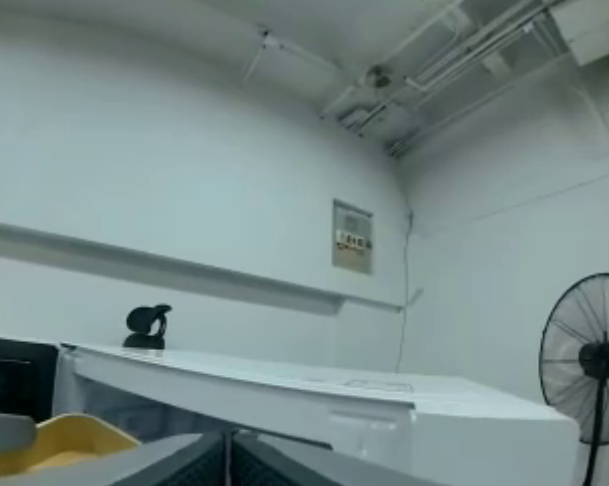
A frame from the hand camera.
<question>Would you say the container at (61, 442) or point (479, 183) is farther from the camera?</question>
<answer>point (479, 183)</answer>
<question>Which is closer to the camera if you compare point (378, 57) and point (19, 428)?</question>
<answer>point (19, 428)</answer>
<question>Which of the two, point (473, 65) or point (31, 386), is further from the camera?</question>
<answer>point (473, 65)</answer>
<question>As seen in the photo, which lies farther from the camera: point (394, 364) or point (411, 410)?</question>
<answer>point (394, 364)</answer>
